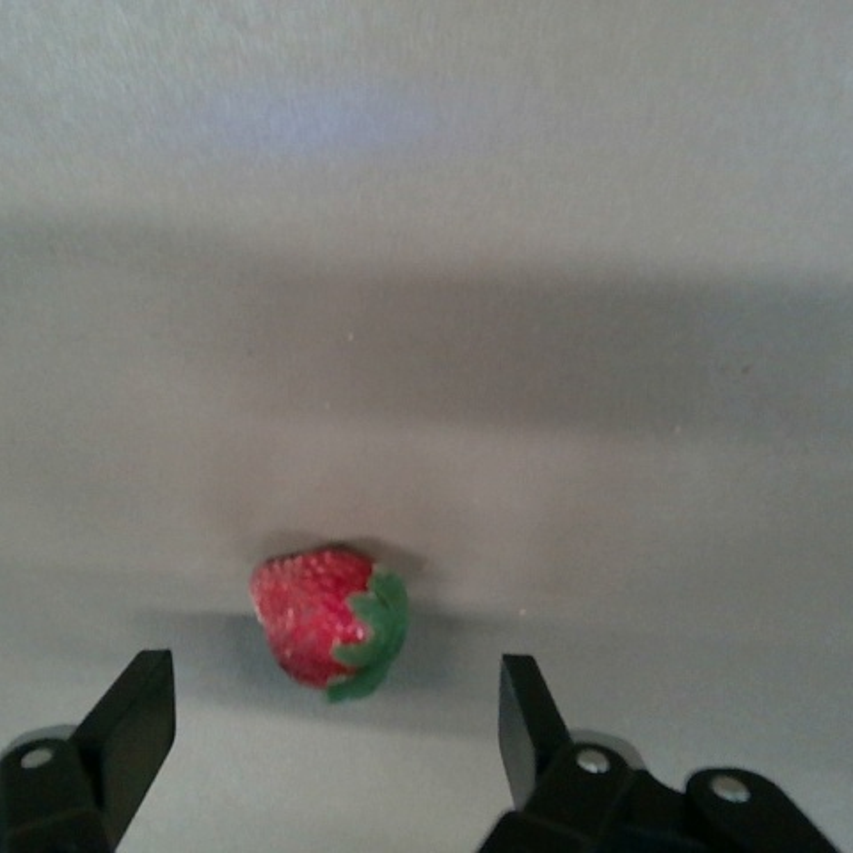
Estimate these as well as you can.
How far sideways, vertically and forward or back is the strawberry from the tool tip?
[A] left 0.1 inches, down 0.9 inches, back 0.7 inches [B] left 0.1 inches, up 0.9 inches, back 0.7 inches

[B] left 0.1 inches, up 0.9 inches, back 0.7 inches

